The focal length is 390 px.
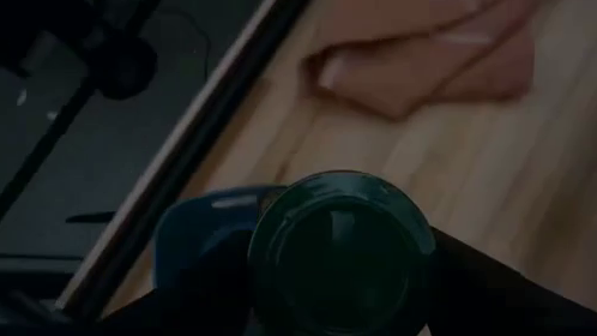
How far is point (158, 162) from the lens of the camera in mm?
329

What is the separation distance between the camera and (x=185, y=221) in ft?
0.917

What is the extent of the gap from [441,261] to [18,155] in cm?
169.8

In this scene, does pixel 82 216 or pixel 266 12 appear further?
pixel 82 216

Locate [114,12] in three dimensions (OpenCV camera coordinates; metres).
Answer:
(-0.736, -0.620, 1.559)

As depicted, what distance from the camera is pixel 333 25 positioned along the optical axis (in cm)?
31.4

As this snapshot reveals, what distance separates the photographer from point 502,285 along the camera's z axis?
0.070 meters

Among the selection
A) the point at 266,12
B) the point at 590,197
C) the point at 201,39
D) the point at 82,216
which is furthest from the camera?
the point at 201,39

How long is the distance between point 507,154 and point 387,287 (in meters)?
0.248

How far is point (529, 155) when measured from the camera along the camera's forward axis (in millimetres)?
286

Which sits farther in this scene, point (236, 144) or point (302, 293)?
point (236, 144)

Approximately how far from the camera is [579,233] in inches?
10.43

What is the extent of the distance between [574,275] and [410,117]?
158 mm

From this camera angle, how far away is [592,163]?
0.277 m

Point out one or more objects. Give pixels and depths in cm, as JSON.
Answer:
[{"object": "dark green-lidded jar", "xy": [339, 263], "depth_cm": 8.7}]

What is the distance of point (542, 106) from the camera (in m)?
0.295

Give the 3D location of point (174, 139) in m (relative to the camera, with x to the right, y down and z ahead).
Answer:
(-0.106, -0.024, 0.333)

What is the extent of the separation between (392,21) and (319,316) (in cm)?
27.7
